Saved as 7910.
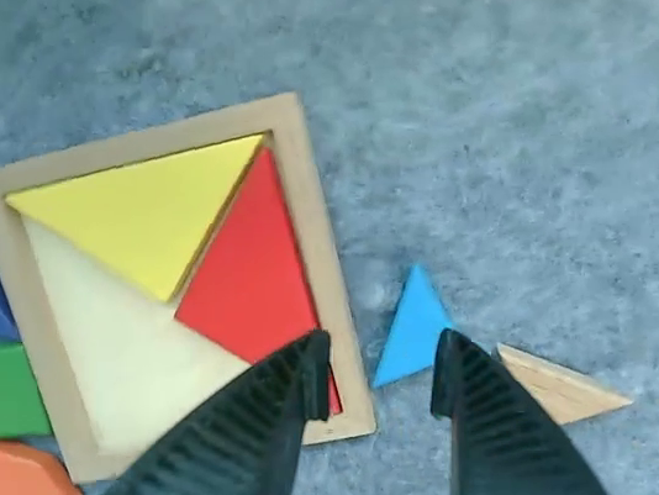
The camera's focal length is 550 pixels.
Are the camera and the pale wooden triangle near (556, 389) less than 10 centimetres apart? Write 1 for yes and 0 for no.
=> 0
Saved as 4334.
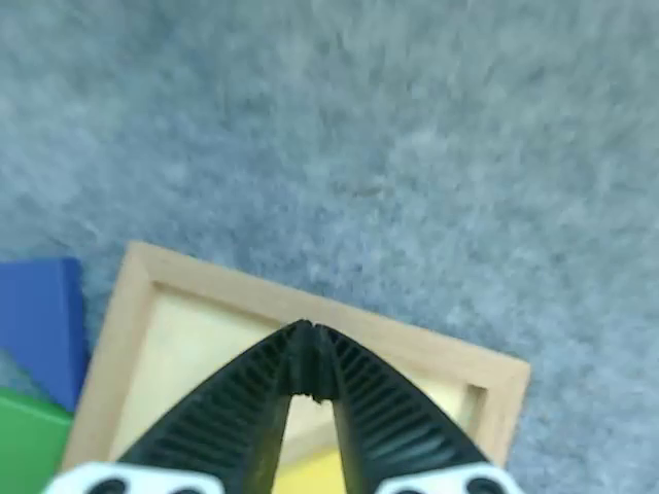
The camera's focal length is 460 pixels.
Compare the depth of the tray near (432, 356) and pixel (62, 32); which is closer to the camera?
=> tray near (432, 356)
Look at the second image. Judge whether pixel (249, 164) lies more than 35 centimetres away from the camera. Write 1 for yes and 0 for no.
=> 0
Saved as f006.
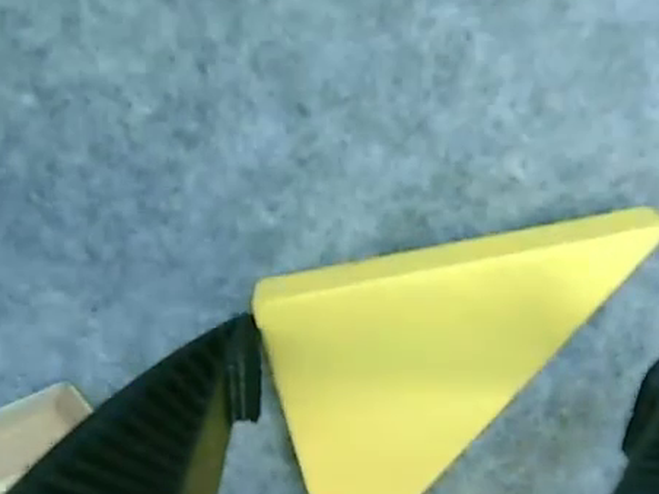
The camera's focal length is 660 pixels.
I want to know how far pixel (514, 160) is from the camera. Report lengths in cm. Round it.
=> 11
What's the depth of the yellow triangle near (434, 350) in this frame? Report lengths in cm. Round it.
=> 11
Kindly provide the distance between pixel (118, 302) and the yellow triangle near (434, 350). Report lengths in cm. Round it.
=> 6
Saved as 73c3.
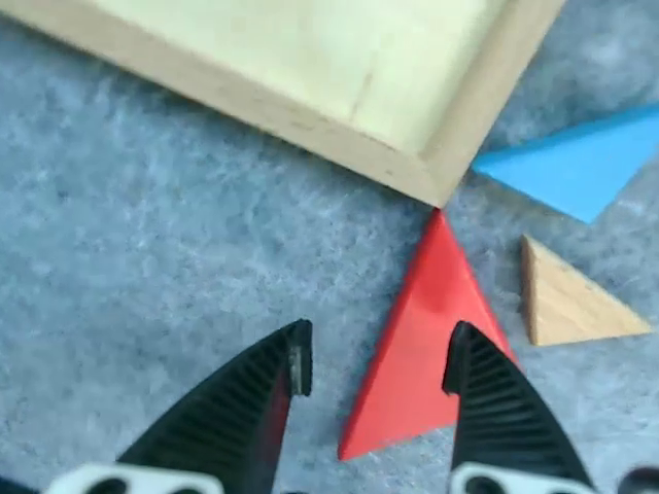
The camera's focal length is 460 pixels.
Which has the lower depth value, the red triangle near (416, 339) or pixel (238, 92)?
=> pixel (238, 92)
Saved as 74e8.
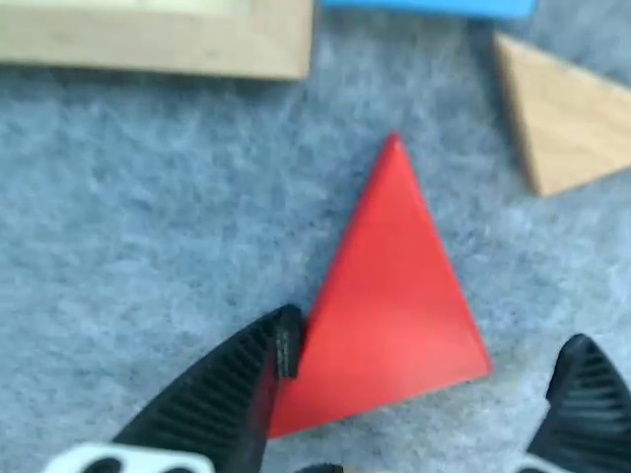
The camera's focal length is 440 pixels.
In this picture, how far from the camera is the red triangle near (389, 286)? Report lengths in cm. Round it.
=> 10
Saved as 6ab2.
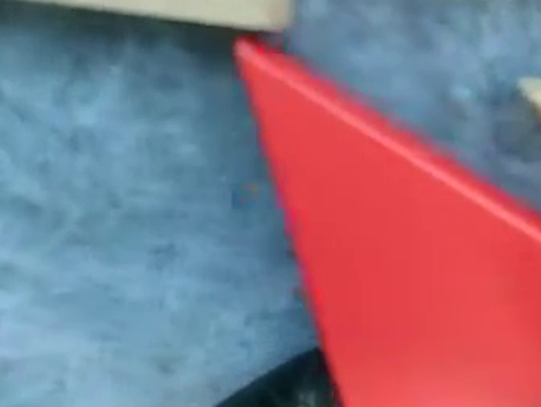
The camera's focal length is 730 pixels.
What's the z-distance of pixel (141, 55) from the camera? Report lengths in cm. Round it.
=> 10
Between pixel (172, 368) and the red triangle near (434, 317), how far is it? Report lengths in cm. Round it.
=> 4
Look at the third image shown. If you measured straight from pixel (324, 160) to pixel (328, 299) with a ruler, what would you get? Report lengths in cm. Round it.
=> 2
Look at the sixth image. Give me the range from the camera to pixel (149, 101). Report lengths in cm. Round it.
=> 10
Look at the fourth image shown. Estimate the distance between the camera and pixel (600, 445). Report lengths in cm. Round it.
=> 16
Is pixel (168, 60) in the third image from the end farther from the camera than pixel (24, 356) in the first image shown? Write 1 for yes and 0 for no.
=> 0
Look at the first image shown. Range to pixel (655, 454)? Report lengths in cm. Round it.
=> 19
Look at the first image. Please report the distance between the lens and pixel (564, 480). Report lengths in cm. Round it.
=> 8
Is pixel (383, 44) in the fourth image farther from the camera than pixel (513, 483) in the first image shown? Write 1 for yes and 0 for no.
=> 1
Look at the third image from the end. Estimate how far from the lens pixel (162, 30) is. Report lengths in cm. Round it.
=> 10
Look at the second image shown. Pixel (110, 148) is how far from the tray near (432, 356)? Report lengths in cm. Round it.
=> 12
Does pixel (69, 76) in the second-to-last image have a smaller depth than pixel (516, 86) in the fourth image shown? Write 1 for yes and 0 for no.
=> 1
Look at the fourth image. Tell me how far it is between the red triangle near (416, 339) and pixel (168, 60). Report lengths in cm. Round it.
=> 10
